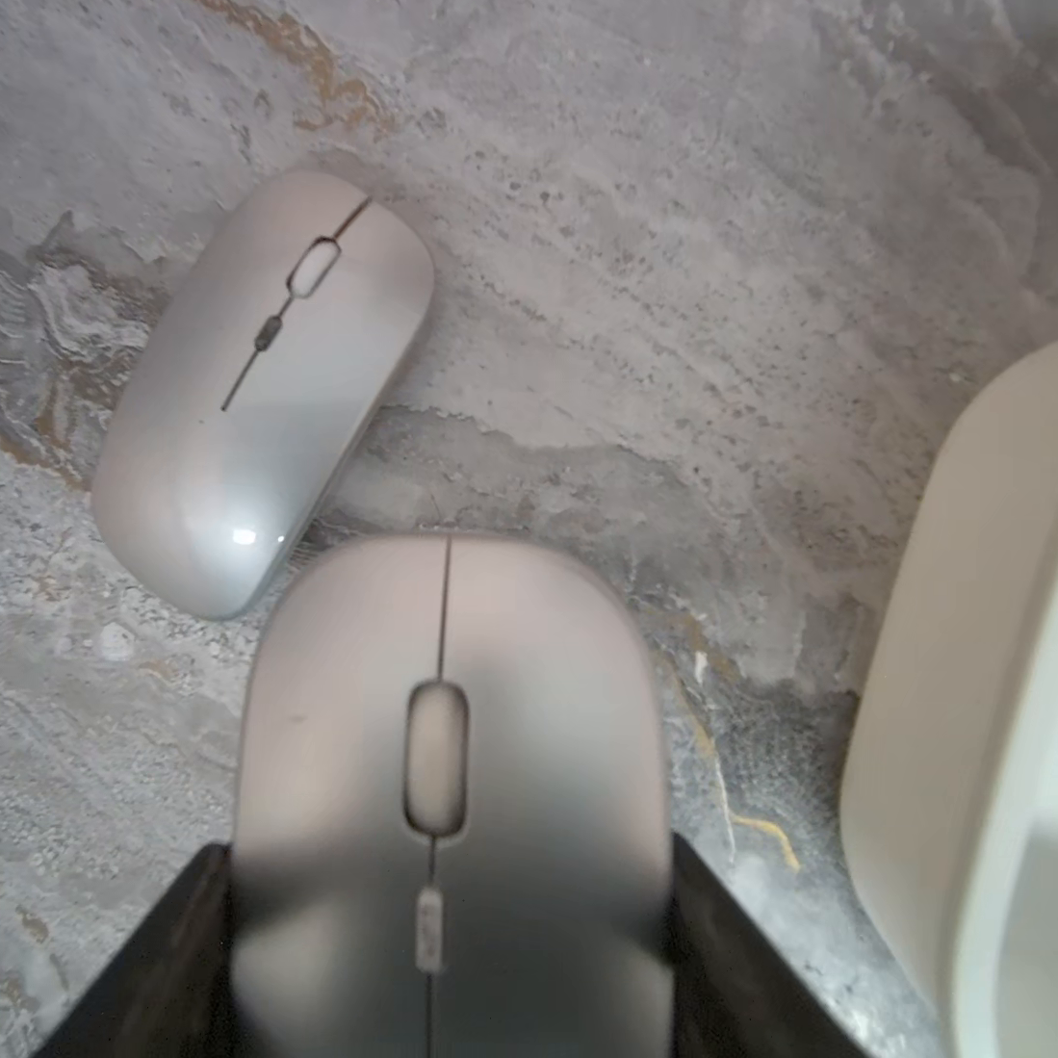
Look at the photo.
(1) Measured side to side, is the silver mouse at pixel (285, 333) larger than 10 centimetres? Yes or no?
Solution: No.
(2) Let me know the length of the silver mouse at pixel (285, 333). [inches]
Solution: 4.1 inches.
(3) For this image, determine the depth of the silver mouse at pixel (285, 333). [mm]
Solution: 149 millimetres.
